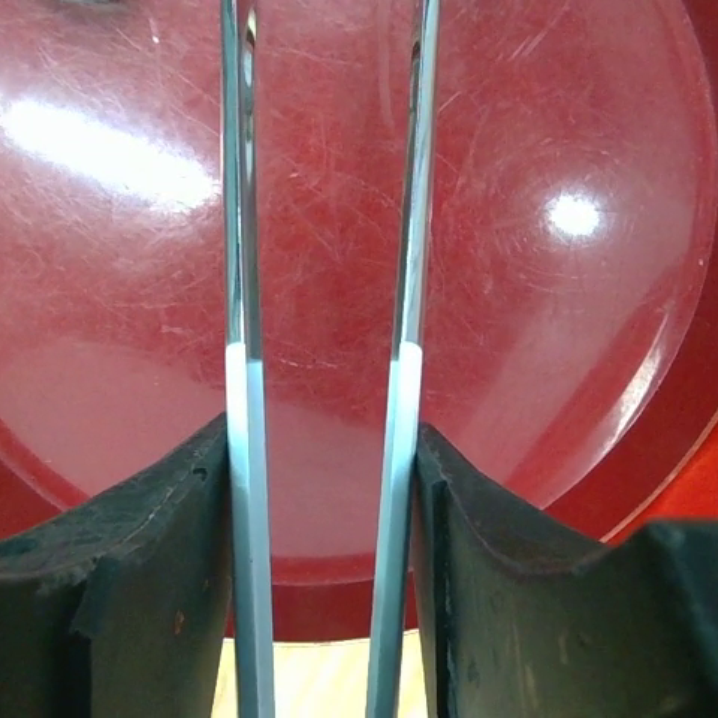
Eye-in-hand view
- What is the fingertip distance to the round dark red plate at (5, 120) in meters?
- 0.140 m
